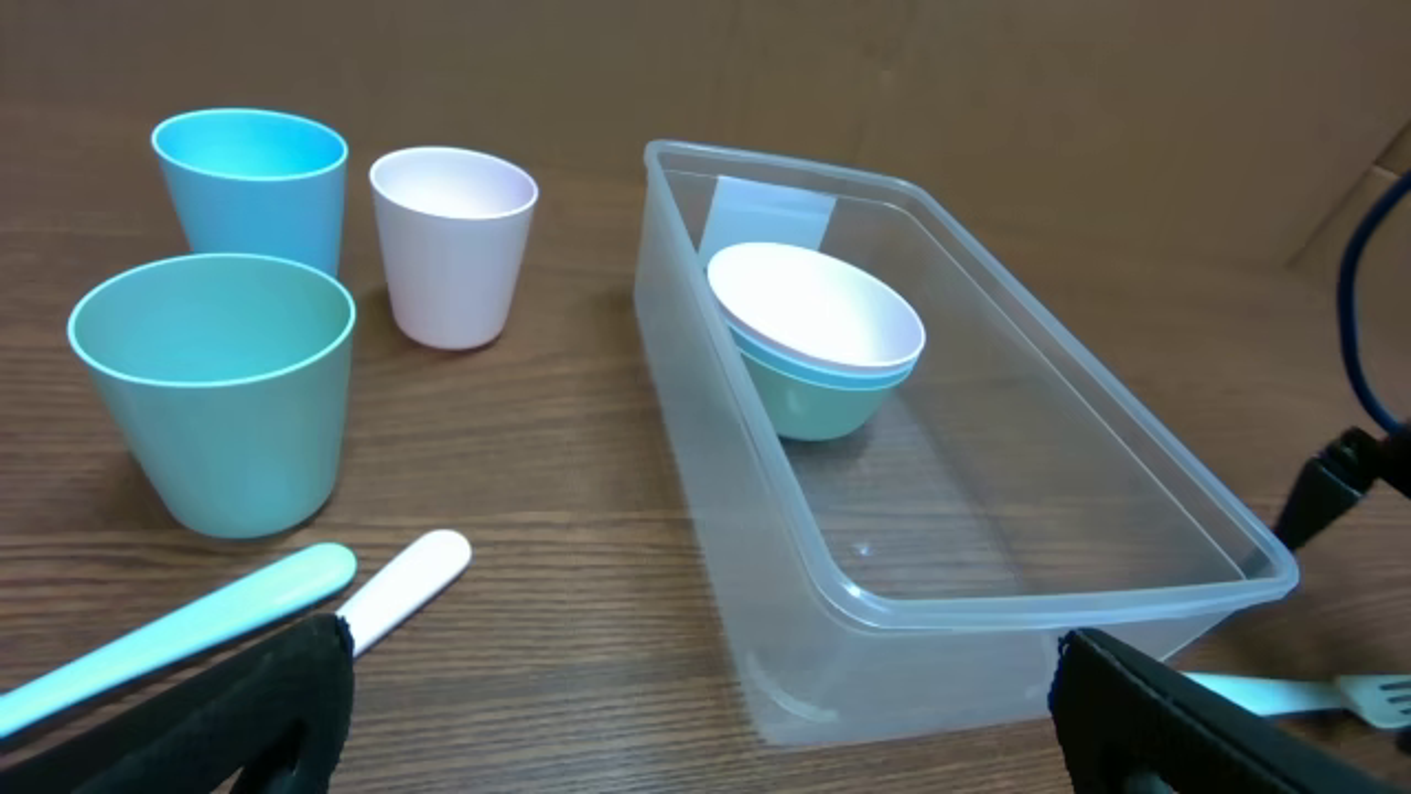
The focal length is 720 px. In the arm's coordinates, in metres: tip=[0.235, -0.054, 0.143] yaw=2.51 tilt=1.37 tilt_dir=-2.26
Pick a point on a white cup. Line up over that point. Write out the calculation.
White cup: pixel (457, 287)
Where the gripper would land: below the picture
Gap right in the picture ~ -0.094 m
Gap up in the picture ~ 0.249 m
Picture right, in the arm's axes = (cos(yaw), sin(yaw)) = (cos(2.51), sin(2.51)) = (-0.807, 0.590)
Picture up, in the arm's axes = (-sin(yaw), cos(yaw)) = (-0.590, -0.807)
Move = gap right * picture right + gap up * picture up = -0.094 * (-0.807, 0.590) + 0.249 * (-0.590, -0.807) = (-0.071, -0.256) m
New position = tip + move = (0.235, -0.054) + (-0.071, -0.256) = (0.164, -0.310) m
Length of the move = sqrt((-0.071)**2 + (-0.256)**2) = 0.266 m
Lined up before the move (within 0.02 m)? 0.266 >= 0.02, so no
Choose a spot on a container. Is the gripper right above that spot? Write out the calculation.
Container: pixel (1010, 517)
Where the gripper would land: below the picture
Gap right in the picture ~ 0.196 m
Gap up in the picture ~ 0.196 m
Picture right, in the arm's axes = (cos(yaw), sin(yaw)) = (cos(2.51), sin(2.51)) = (-0.807, 0.590)
Picture up, in the arm's axes = (-sin(yaw), cos(yaw)) = (-0.590, -0.807)
Move = gap right * picture right + gap up * picture up = 0.196 * (-0.807, 0.590) + 0.196 * (-0.590, -0.807) = (-0.274, -0.043) m
New position = tip + move = (0.235, -0.054) + (-0.274, -0.043) = (-0.039, -0.097) m
Length of the move = sqrt((-0.274)**2 + (-0.043)**2) = 0.277 m
Lined up (within 0.02 m)? 0.277 >= 0.02, so no
